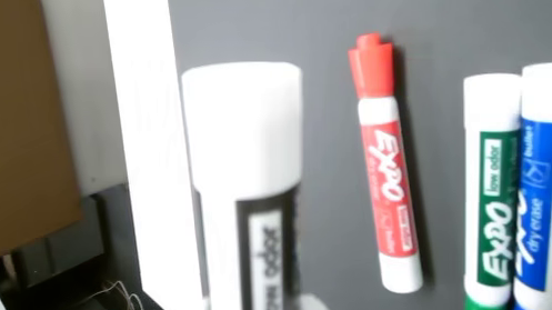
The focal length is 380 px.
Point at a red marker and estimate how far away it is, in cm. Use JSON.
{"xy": [372, 57], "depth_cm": 17.2}
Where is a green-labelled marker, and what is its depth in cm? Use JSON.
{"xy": [491, 97], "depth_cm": 14.2}
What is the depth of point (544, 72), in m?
0.13
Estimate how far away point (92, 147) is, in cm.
63.1
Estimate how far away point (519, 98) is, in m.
0.14
